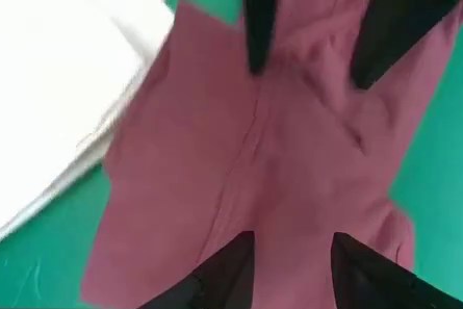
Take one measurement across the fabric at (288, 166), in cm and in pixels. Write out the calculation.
Actual size ≈ 13.5 cm
Edge pixels: (121, 126), (387, 191)
Apparent size = √((387 − 121)² + (191 − 126)²) = 274 px
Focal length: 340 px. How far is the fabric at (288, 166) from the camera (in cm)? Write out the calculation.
Distance from the camera = focal length × actual size / apparent size = 340 × 13.5 / 274 = 16.8 cm
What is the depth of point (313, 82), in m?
0.168
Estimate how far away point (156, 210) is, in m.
0.159
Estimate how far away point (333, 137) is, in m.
0.167
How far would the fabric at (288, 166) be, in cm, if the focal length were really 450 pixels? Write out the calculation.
Distance from the camera = focal length × actual size / apparent size = 450 × 13.5 / 274 = 22.2 cm
